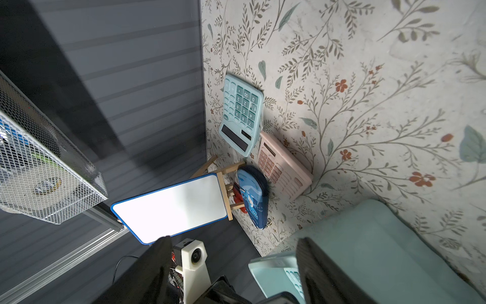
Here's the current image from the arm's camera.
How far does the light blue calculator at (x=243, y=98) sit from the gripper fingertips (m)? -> approx. 0.303 metres
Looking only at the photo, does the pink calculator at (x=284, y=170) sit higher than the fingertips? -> yes
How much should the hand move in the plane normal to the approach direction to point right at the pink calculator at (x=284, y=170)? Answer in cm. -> right by 9.3 centimetres and down by 9.5 centimetres
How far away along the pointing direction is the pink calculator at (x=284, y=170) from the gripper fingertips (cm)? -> approx. 21.8 centimetres
